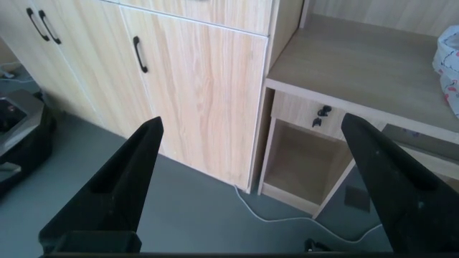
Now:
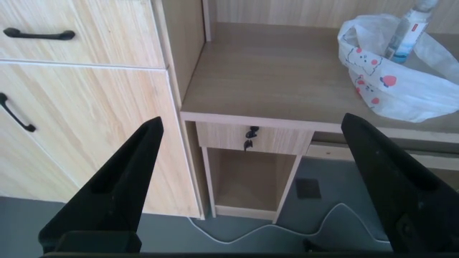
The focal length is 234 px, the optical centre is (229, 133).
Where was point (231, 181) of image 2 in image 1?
[283, 166]
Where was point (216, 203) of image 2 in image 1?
[264, 181]
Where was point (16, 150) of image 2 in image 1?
[126, 87]
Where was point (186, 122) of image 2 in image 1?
[267, 89]
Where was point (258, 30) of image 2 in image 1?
[351, 26]
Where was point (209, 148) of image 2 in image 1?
[277, 120]
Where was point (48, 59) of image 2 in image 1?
[179, 14]
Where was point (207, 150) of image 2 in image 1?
[275, 123]
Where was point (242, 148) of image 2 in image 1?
[309, 126]
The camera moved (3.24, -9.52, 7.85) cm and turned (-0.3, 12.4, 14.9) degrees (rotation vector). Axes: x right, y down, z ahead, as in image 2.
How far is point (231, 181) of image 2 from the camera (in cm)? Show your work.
In image 1: (283, 166)
Lens distortion: small
Without the rotation = (283, 166) rotated by (0.3, -12.4, -14.9) degrees = (238, 156)
Disparity in y = 156 - 181 = -25 px
Pixels from centre = 156 - 133 = 23 px
Depth = (focal length * move down - pixels from centre * move ahead) / disparity = (234 * (-9.52) - 23 * 7.85) / (-25) = (-2227.68 - 180.55) / (-25) = -2408.23 / (-25) = 96.3 cm
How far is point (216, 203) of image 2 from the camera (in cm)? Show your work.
In image 1: (264, 181)
Lens distortion: small
Without the rotation = (264, 181) rotated by (0.3, -12.4, -14.9) degrees = (224, 175)
Disparity in y = 175 - 203 = -28 px
Pixels from centre = 175 - 133 = 42 px
Depth = (focal length * move down - pixels from centre * move ahead) / disparity = (234 * (-9.52) - 42 * 7.85) / (-28) = (-2227.68 - 329.7) / (-28) = -2557.38 / (-28) = 91.3 cm
